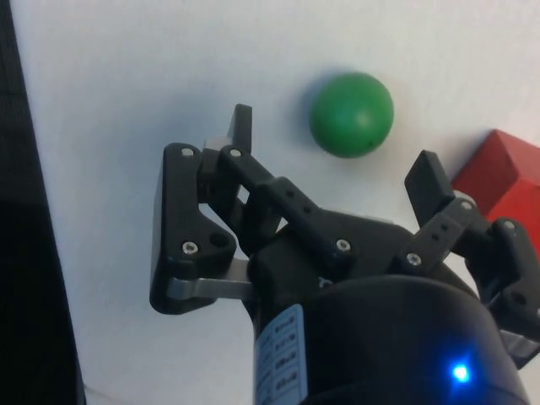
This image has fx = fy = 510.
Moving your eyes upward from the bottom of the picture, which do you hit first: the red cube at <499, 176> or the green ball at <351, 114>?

The red cube

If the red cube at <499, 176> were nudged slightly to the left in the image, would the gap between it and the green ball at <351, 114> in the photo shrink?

Yes

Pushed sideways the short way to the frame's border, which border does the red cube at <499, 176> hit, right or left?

Right

